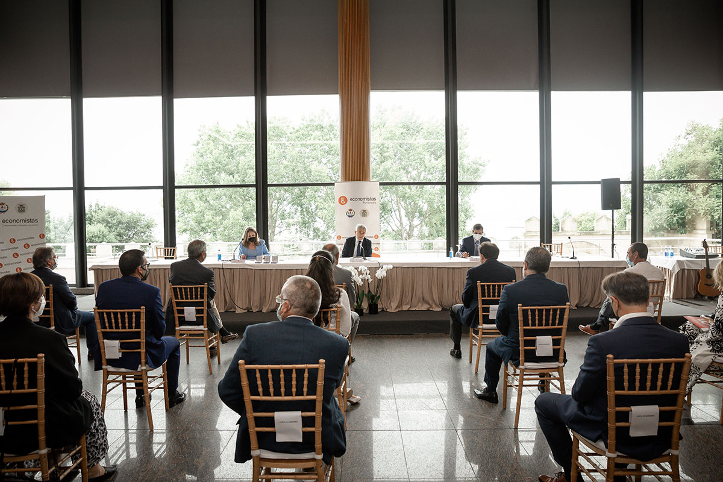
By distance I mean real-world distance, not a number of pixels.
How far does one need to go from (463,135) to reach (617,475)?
788 cm

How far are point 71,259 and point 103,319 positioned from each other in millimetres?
7386

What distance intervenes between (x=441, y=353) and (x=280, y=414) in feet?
11.9

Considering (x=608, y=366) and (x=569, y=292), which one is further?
(x=569, y=292)

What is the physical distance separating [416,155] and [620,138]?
4.07 m

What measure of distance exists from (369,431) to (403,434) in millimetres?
250

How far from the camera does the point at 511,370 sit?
15.4ft

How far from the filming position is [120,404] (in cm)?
396

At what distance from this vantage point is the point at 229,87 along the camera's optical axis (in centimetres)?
952

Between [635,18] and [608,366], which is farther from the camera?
[635,18]

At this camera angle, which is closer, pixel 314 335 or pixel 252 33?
pixel 314 335

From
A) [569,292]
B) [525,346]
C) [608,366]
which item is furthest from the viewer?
[569,292]

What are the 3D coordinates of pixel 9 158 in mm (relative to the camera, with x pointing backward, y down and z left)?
(-9547, -1673, 7150)

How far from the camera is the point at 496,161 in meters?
9.48

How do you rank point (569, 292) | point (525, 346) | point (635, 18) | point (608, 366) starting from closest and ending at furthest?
1. point (608, 366)
2. point (525, 346)
3. point (569, 292)
4. point (635, 18)

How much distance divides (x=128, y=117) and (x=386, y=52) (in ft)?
17.7

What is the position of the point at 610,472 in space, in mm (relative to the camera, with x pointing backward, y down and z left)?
(-2148, 1058, -1138)

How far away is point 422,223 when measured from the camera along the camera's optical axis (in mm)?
9586

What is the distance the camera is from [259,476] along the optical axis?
6.98 feet

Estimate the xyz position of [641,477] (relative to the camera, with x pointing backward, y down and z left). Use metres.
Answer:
(-2.69, 1.36, -1.61)

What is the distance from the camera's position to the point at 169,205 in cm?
952

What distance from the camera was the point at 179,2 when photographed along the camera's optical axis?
9.48 meters

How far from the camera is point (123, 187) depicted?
956 centimetres
